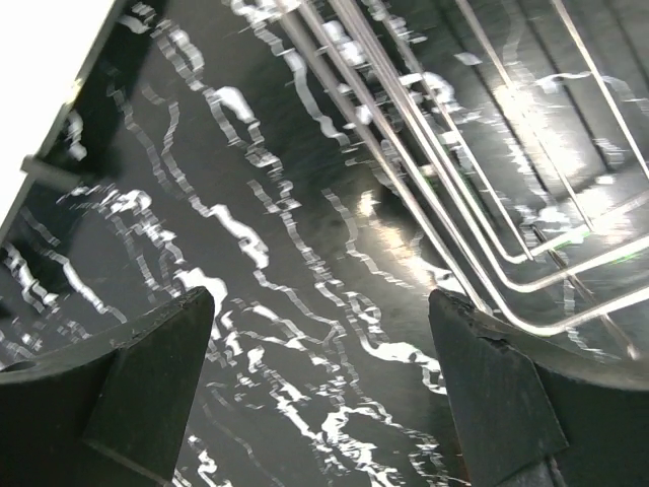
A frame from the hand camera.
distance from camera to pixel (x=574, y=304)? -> Around 229 millimetres.
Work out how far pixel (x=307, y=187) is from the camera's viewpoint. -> Roughly 244 millimetres.
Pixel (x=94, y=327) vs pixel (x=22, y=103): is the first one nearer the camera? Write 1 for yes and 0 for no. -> 0
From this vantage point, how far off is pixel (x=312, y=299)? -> The depth is 269 millimetres.
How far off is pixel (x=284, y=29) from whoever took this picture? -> That's 218 millimetres.
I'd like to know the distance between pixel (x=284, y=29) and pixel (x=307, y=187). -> 89 millimetres or so.
